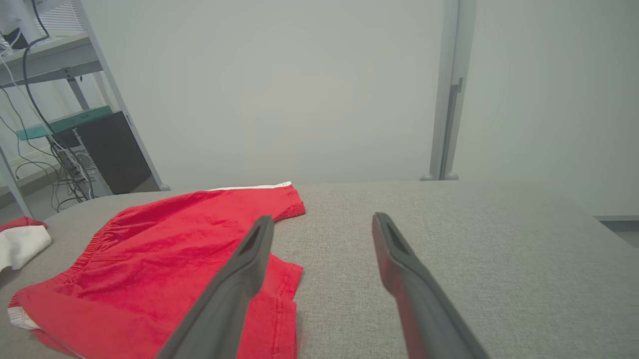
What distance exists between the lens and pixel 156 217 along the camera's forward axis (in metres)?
0.382

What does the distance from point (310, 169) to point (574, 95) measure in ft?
2.340

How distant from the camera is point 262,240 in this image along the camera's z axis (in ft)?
0.317

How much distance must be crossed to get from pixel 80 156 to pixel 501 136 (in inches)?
63.32

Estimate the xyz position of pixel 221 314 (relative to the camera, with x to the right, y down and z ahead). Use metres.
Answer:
(-0.028, 0.032, 0.068)

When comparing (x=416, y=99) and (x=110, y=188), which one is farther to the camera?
(x=110, y=188)

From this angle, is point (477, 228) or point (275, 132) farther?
point (275, 132)

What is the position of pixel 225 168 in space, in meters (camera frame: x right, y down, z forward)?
(-0.316, -0.103, 0.825)

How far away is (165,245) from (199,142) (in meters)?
0.550

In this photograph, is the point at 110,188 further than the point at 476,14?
Yes

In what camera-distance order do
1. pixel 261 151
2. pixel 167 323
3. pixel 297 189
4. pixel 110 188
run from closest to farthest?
pixel 167 323 → pixel 297 189 → pixel 261 151 → pixel 110 188

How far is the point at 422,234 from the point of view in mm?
318

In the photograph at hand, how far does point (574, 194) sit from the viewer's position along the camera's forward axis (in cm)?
71.5

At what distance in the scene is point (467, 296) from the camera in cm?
23.5

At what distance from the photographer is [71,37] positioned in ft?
2.210

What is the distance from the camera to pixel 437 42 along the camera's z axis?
581 mm

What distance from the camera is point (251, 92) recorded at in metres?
0.689

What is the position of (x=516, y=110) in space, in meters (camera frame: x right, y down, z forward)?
(0.510, -0.231, 0.624)

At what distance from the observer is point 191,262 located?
11.95 inches

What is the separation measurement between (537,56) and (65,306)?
953 millimetres

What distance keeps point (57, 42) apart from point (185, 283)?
36.39 inches

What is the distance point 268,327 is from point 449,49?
27.51 inches

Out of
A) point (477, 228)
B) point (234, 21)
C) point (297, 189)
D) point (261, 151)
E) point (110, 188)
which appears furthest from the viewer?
point (110, 188)
